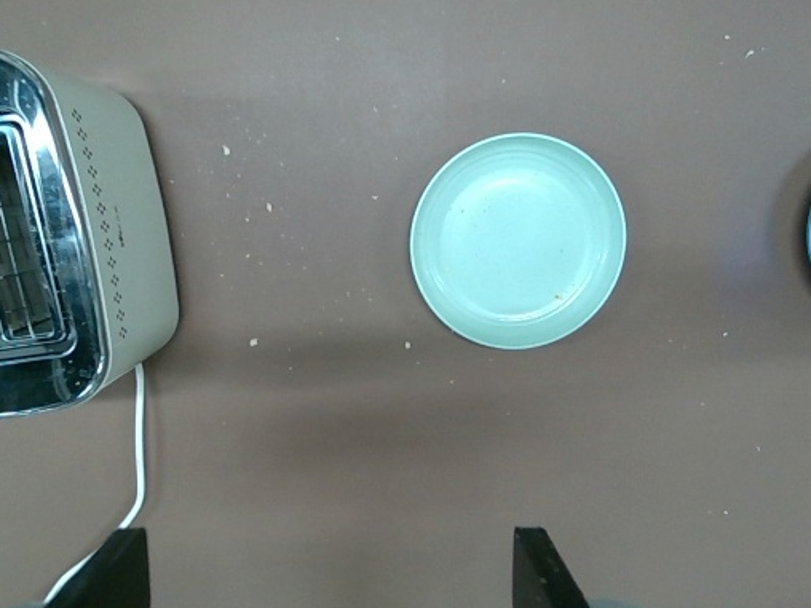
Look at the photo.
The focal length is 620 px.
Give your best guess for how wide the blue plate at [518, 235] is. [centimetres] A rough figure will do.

Just about 20 centimetres.

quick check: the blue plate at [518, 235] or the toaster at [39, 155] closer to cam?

That's the toaster.

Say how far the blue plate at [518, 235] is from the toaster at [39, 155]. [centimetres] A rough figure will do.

About 40 centimetres.

